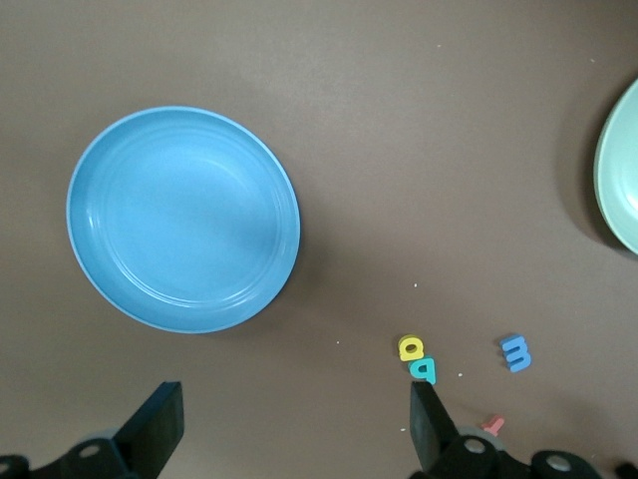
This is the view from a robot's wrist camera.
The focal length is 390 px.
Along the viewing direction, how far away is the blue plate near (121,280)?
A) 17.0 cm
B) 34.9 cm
B
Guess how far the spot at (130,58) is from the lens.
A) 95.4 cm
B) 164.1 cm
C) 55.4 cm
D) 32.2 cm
D
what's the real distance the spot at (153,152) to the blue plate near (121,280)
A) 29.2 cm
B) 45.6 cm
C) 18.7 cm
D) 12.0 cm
D
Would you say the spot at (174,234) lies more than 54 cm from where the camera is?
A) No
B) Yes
A
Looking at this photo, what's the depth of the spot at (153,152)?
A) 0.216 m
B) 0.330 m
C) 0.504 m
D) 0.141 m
B
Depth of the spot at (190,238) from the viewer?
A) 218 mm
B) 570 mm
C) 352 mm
C
